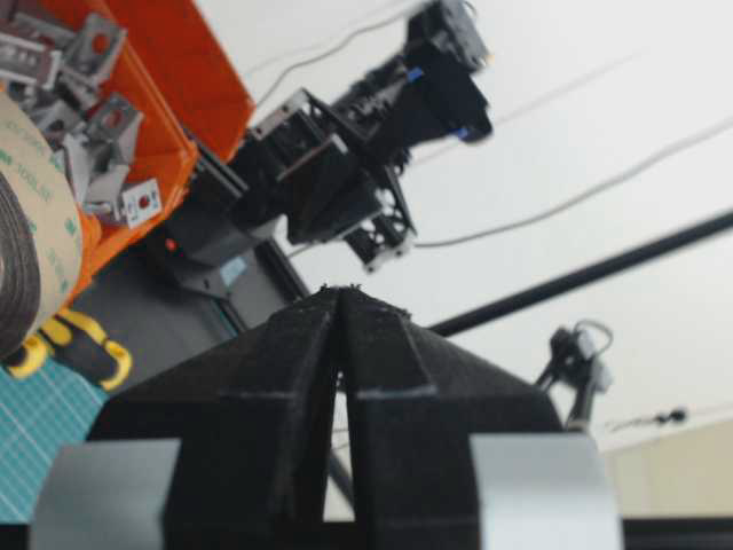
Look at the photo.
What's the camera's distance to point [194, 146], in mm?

408mm

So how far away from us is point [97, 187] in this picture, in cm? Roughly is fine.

36cm

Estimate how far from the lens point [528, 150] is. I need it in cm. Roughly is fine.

190cm

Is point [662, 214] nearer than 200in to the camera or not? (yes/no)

yes

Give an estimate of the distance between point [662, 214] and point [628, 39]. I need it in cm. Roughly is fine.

45cm

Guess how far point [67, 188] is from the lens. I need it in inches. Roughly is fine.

10in

